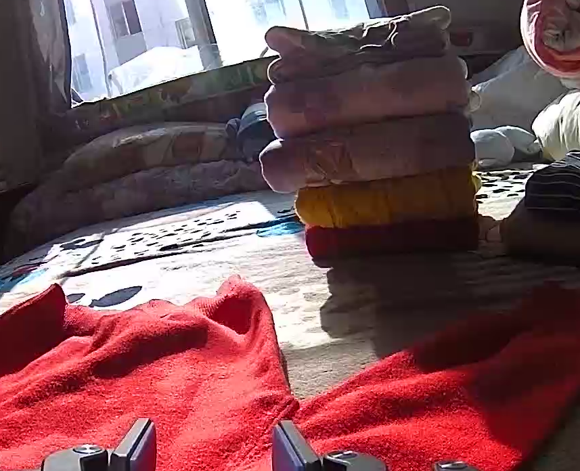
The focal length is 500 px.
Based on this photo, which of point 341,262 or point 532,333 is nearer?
point 532,333

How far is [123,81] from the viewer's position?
6.269 ft

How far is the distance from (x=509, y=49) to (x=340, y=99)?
1522mm

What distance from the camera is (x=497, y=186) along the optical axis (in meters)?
0.81

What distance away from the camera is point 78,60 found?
184.7 centimetres

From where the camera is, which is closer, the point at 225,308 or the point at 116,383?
the point at 116,383

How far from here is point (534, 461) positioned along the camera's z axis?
0.19 meters

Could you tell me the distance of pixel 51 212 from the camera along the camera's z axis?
1.51 metres

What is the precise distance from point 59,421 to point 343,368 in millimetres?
185

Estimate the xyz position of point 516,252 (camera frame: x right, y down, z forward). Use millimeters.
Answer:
(226, 10, 467)

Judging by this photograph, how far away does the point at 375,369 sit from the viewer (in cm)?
28.1

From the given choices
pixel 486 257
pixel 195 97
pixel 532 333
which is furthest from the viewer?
pixel 195 97

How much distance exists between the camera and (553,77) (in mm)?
1117

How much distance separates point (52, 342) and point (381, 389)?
1.070 feet

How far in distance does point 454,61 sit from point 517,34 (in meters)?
1.50

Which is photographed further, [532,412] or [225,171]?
[225,171]

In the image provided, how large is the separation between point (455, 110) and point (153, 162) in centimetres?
119.3

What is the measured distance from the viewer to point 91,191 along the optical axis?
4.892ft

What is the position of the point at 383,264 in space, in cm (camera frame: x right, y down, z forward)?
(9.5, 2.8, 50.9)

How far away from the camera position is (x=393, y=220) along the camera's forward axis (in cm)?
52.2

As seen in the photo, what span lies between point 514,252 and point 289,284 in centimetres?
23.1

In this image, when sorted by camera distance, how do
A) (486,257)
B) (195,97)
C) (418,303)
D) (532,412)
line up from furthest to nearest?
1. (195,97)
2. (486,257)
3. (418,303)
4. (532,412)

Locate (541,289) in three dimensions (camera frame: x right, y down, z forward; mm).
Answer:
(194, 34, 353)
